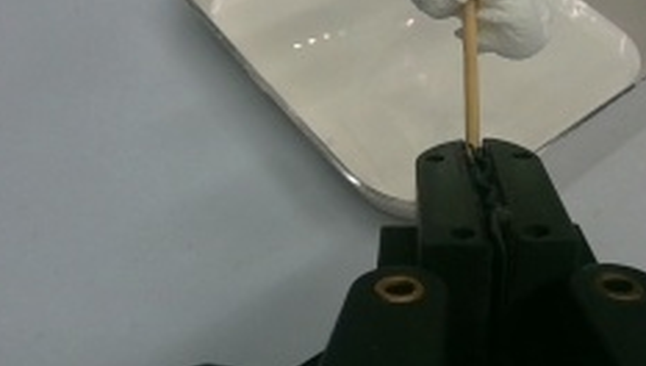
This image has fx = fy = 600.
From where this photo was taken, how far away is pixel (x=87, y=34) (cm)? Reply in plain English.
Around 23.9 centimetres.
Are the camera and pixel (x=386, y=317) separated by more than 10 centimetres? True or false?
false
At which pixel can you see a white square tray, and how far away, in cm?
(x=314, y=48), 23.0 centimetres
